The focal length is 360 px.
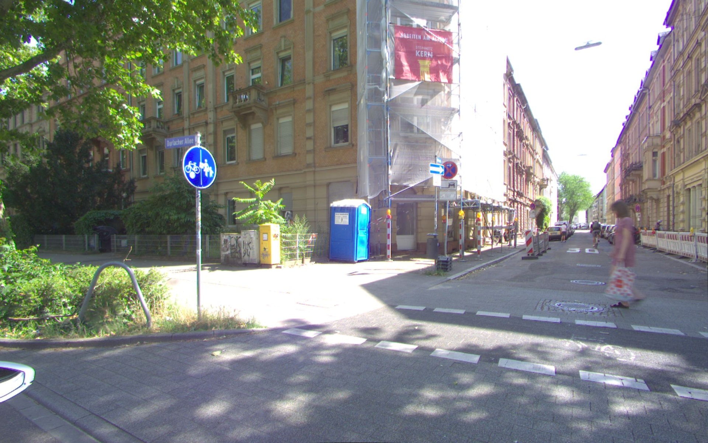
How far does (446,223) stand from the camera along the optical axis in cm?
1625

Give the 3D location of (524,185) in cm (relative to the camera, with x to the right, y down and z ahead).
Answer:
(2091, -505, 4453)

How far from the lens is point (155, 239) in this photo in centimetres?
1720

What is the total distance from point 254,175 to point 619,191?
69484 millimetres

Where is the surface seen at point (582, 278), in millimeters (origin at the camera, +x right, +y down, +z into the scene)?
(6563, 1400, 10412)

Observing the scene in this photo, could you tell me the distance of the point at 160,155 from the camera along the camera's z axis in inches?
1043

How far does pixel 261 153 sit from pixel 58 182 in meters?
11.8

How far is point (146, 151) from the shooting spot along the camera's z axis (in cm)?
2717

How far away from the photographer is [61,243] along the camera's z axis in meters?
23.8

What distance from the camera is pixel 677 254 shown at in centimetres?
1644

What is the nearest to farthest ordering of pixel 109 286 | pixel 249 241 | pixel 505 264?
pixel 109 286 < pixel 249 241 < pixel 505 264

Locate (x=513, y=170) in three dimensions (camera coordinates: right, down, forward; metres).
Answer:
(16.18, -5.66, 36.95)

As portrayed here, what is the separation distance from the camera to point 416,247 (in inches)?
688

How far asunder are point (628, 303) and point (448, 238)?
10785 mm

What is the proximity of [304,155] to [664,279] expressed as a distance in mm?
15232

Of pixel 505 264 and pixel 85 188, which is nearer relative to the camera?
pixel 505 264

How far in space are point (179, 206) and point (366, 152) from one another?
8.03m

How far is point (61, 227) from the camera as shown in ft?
78.9

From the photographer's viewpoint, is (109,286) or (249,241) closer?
(109,286)

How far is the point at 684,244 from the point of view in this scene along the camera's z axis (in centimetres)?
1540

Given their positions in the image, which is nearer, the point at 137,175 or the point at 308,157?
the point at 308,157

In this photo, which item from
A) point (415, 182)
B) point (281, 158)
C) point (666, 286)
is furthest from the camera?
point (281, 158)

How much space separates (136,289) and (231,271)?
5590 mm
